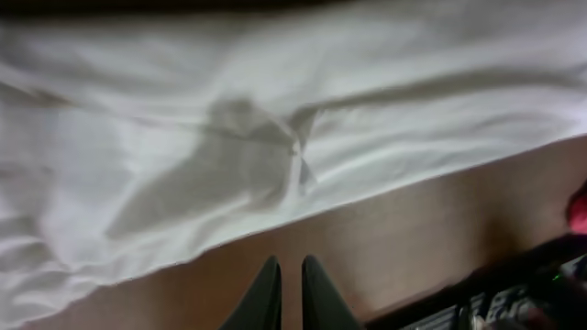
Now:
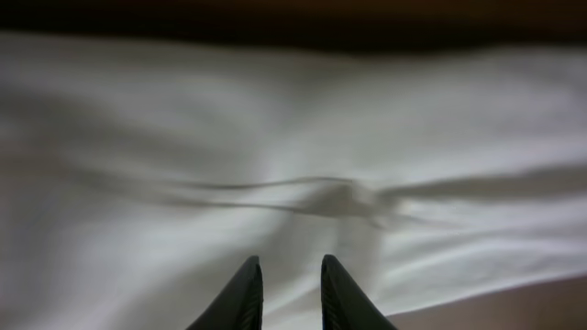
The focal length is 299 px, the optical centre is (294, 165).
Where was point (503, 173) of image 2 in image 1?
[397, 90]
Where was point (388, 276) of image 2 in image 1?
[324, 178]
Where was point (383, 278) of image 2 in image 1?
[321, 179]
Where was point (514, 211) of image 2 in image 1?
[413, 119]
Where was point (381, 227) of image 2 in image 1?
[310, 140]
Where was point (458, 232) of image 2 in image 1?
[371, 139]
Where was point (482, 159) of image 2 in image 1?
[378, 81]
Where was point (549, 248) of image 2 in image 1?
[449, 148]
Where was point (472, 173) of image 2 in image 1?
[373, 92]
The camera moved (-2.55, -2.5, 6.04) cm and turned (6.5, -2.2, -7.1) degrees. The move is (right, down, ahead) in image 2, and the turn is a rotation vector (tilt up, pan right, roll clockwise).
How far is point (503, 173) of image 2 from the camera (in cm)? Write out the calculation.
Match in image 1: (397, 90)
Lens distortion: small
With the camera's turn undone = (397, 90) rotated by (-6.5, 2.2, 7.1) degrees = (414, 138)
Shift in x = 414 - 503 = -89 px
Pixels from centre = 414 - 294 = 120 px
Depth = (focal length * move right - pixels from centre * move ahead) / shift = (299 * (-2.55) - 120 * 6.04) / (-89) = (-762.45 - 724.8) / (-89) = -1487.25 / (-89) = 16.7 cm
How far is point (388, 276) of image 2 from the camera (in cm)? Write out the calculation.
Match in image 1: (324, 178)
Lens distortion: small
With the camera's turn undone = (324, 178) rotated by (-6.5, 2.2, 7.1) degrees = (332, 217)
Shift in y = 217 - 276 = -59 px
Pixels from centre = 217 - 165 = 52 px
Depth = (focal length * move down - pixels from centre * move ahead) / shift = (299 * (-2.5) - 52 * 6.04) / (-59) = (-747.5 - 314.08) / (-59) = -1061.58 / (-59) = 18.0 cm
